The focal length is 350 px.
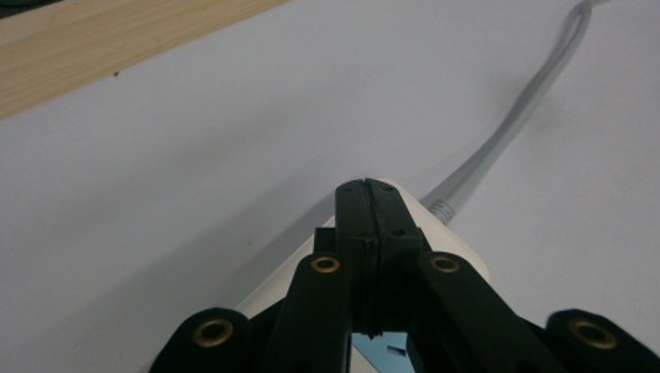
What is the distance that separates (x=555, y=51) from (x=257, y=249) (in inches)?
10.49

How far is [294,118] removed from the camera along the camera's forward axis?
0.203m

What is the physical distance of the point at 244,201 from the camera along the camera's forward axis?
0.586 feet

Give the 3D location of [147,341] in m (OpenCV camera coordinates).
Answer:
(-0.078, 0.067, 0.148)

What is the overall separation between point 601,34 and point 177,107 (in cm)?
33.2

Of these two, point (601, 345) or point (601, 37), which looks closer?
point (601, 345)

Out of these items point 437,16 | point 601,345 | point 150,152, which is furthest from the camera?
point 437,16

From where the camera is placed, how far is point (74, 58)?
22.1cm

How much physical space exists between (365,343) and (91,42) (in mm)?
252

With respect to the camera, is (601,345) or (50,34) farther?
(50,34)

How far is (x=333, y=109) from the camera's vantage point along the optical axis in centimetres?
21.0

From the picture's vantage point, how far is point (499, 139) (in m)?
0.220

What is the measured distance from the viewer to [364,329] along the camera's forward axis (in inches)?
3.13

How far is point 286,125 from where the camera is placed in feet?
0.658

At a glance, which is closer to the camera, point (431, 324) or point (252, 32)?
point (431, 324)

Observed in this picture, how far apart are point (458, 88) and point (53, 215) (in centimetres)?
24.2

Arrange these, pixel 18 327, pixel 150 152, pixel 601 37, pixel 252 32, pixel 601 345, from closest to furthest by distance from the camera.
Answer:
pixel 601 345
pixel 18 327
pixel 150 152
pixel 252 32
pixel 601 37

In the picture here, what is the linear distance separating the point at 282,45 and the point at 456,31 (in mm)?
131

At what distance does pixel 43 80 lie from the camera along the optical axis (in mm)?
212

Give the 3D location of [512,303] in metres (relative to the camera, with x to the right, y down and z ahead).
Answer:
(0.095, 0.061, 0.179)

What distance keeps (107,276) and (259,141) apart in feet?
0.320

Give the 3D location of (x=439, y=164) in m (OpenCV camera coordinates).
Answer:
(0.065, -0.013, 0.206)

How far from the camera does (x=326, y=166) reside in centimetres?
19.4
